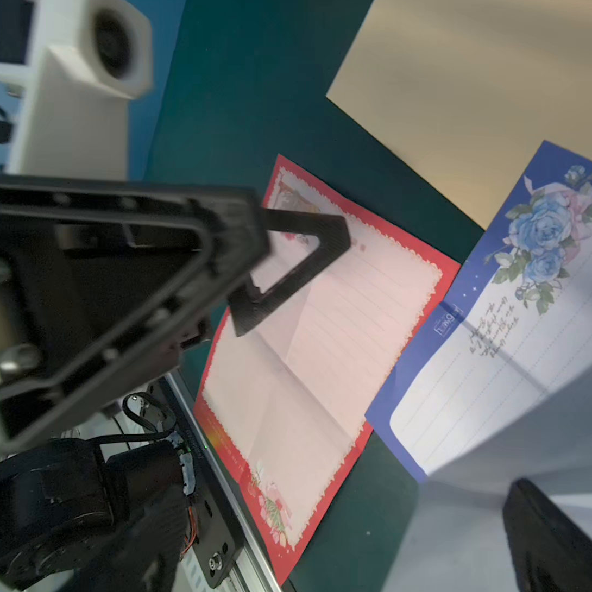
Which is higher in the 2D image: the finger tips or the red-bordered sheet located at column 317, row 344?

the red-bordered sheet located at column 317, row 344

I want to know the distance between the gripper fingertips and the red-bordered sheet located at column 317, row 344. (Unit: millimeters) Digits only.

154

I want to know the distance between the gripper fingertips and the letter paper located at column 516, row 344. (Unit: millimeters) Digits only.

115

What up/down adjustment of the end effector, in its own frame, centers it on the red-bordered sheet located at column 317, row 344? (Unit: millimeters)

down 47

